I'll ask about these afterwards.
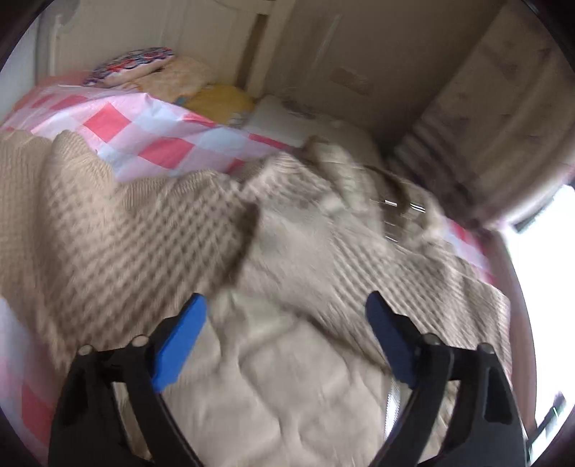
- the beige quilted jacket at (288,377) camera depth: 13 cm
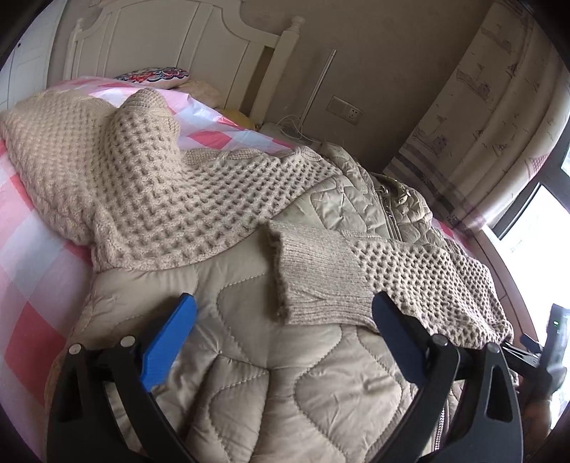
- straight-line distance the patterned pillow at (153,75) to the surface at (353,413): 97 cm
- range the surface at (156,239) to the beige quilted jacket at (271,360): 10 cm
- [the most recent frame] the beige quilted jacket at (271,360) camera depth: 10 cm
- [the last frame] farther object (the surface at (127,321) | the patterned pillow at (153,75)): the patterned pillow at (153,75)
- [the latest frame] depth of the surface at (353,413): 9 cm
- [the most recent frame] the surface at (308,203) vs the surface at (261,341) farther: the surface at (308,203)
